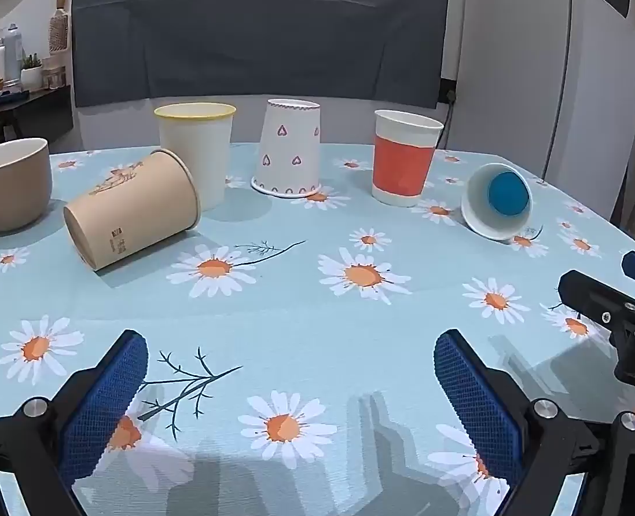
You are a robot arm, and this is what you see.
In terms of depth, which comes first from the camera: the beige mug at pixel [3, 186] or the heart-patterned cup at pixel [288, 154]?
beige mug
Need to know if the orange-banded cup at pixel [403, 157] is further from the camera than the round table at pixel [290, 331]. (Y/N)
Y.
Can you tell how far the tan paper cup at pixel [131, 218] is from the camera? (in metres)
0.210
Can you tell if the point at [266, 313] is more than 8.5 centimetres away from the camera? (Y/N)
Y.
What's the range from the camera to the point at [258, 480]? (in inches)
4.8
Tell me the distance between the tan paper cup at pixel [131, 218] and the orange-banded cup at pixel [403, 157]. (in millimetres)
251
